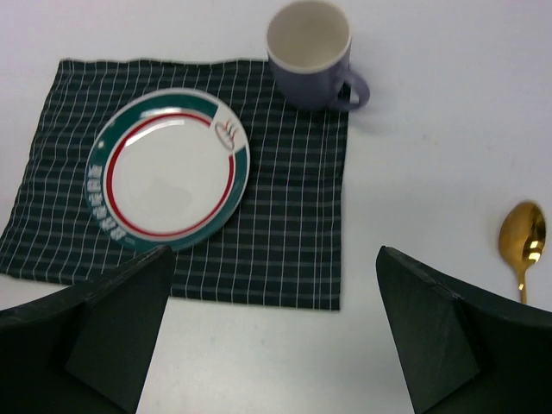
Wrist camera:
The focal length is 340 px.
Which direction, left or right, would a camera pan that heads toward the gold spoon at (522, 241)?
right
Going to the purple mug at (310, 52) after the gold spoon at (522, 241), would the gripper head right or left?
left
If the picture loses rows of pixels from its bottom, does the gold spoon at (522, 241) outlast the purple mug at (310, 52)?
no
